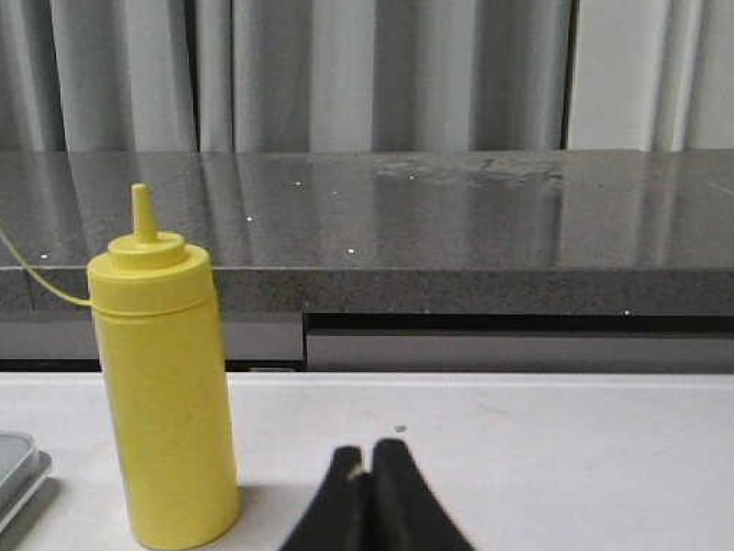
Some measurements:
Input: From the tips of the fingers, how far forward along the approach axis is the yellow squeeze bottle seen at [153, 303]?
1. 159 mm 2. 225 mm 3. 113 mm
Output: 2. 225 mm
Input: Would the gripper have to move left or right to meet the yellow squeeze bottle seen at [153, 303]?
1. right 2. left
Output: 2. left
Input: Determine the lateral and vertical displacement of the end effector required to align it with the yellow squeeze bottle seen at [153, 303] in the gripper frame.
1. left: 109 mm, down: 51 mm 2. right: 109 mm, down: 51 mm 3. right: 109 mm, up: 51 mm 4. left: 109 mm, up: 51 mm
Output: 1. left: 109 mm, down: 51 mm
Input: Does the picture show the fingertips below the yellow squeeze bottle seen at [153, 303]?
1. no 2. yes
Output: 2. yes
